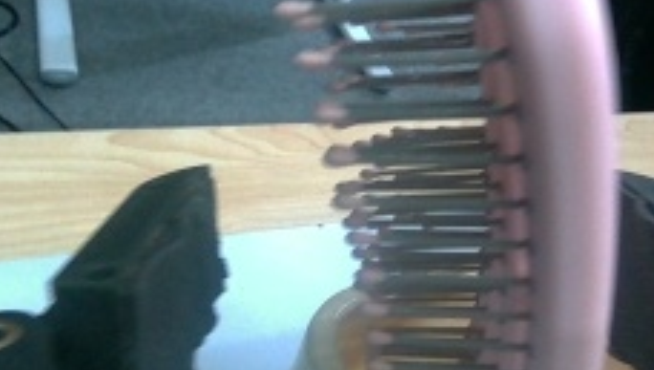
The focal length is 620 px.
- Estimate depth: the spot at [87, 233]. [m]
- Around 0.281 m.
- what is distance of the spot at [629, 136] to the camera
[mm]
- Its depth is about 486 mm.
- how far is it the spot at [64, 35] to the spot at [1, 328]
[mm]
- 1388 mm or so.
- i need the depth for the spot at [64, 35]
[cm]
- Estimated at 131.8 cm.
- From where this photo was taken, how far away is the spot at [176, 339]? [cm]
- It's roughly 8.1 cm from the lens.
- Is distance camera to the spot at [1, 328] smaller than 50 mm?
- No.
